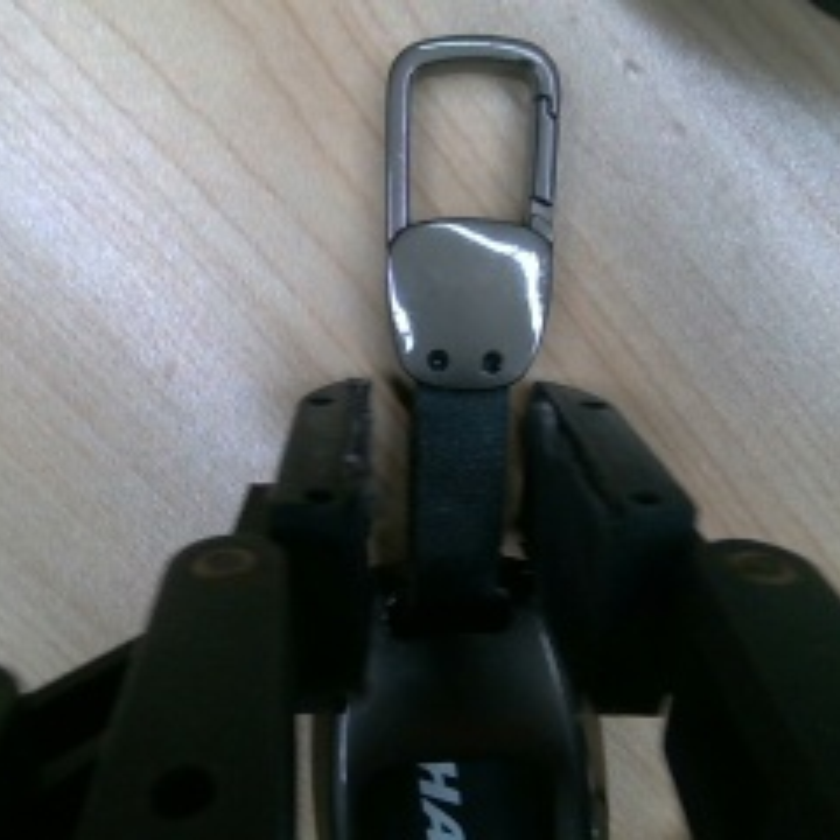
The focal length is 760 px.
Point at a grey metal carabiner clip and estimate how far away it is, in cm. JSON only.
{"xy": [467, 264], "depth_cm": 8.1}
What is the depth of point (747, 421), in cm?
10.7
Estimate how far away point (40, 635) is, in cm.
11.8
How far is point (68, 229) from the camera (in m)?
0.104
